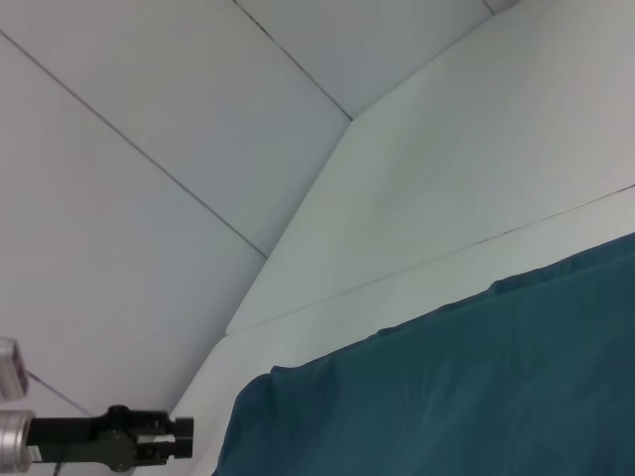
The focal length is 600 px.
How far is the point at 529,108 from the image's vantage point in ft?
2.228

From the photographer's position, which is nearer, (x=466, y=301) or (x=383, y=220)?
(x=466, y=301)

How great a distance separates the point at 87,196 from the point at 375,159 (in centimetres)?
48.0

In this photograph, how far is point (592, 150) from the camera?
1.725 ft

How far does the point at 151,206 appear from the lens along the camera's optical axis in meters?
1.048

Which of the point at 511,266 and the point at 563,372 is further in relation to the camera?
the point at 511,266

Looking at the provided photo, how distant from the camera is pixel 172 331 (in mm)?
1019

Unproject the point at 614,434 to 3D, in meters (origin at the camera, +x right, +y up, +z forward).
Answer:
(0.150, -0.100, 0.313)

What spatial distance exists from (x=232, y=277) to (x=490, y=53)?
0.574 meters

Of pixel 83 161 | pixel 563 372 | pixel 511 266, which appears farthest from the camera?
pixel 83 161

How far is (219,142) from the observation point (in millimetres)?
1140

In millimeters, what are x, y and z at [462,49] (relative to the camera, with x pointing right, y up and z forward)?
(238, 328, 1034)

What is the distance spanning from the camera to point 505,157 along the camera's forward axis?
64.3 centimetres

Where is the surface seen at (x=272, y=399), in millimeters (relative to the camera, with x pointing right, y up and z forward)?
(-56, -176, 668)

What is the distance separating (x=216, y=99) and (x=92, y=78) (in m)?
0.223

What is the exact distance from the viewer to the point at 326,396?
588 millimetres

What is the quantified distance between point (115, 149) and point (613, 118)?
0.793 m

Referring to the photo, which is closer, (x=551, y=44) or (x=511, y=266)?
(x=511, y=266)

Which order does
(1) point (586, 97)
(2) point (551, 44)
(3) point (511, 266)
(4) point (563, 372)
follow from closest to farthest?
(4) point (563, 372) → (3) point (511, 266) → (1) point (586, 97) → (2) point (551, 44)

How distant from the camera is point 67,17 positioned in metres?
1.041

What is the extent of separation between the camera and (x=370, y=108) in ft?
4.150

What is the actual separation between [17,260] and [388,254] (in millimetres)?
590

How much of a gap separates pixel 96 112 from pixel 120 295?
0.316 m
